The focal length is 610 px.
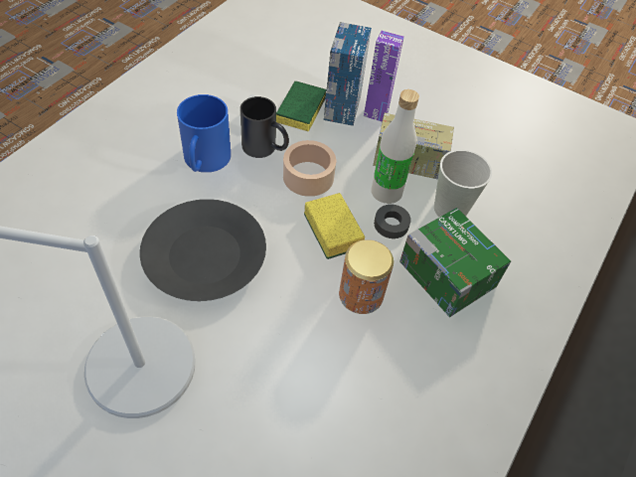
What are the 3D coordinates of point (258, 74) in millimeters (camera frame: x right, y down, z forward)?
(-128, -356, 1318)

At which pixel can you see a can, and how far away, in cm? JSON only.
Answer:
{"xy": [365, 276], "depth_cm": 89.7}

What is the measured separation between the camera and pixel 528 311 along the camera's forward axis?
3.304 ft

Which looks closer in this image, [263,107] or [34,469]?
[34,469]

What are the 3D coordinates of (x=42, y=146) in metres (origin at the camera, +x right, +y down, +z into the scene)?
(-0.522, -0.174, 1.153)

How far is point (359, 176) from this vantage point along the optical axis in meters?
1.160

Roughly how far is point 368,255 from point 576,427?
361mm

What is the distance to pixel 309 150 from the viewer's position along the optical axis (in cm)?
114.8

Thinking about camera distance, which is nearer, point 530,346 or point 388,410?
point 388,410

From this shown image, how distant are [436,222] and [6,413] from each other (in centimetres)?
70.5

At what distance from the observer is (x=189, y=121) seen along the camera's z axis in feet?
3.721

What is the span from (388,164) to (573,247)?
37.1cm

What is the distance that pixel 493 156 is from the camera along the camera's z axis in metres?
1.215

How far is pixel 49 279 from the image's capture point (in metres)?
0.984

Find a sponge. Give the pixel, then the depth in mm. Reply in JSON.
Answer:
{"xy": [333, 225], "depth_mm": 1044}

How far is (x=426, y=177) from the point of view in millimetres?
1170

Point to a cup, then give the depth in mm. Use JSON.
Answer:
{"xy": [463, 174], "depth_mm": 1098}

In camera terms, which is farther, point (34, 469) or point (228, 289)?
point (228, 289)

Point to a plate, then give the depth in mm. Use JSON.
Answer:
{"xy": [203, 249], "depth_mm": 1033}

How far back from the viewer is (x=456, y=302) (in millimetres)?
951

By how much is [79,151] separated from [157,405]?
1.788 feet
